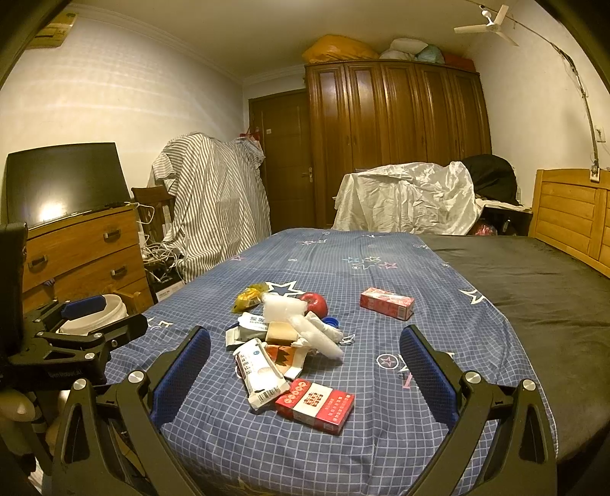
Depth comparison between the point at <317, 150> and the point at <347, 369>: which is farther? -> point at <317, 150>
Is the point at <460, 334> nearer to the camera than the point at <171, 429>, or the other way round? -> point at <171, 429>
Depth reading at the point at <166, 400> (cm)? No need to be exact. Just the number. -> 6
